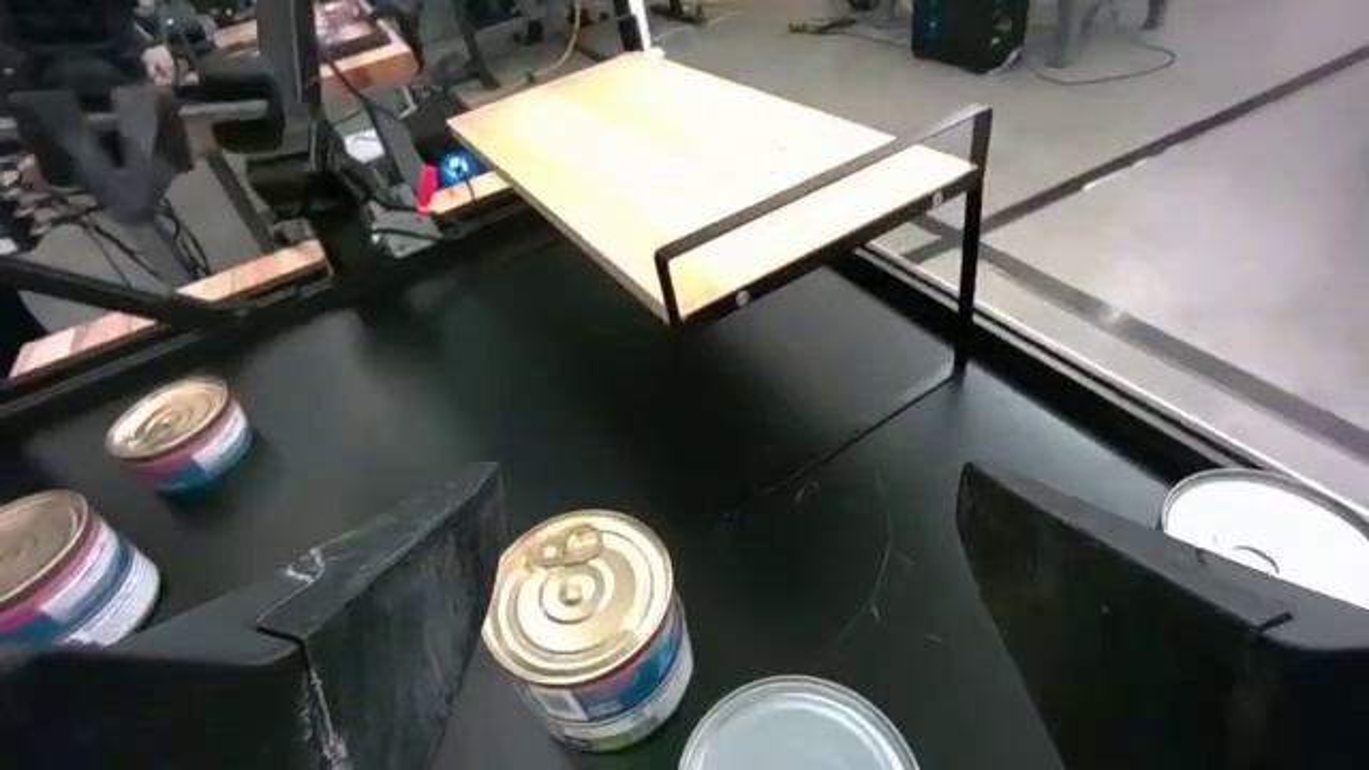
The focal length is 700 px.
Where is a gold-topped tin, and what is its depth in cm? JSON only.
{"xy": [582, 599], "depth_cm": 29.9}
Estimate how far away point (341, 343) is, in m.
0.62
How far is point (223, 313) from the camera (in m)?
0.65
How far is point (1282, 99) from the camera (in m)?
2.33
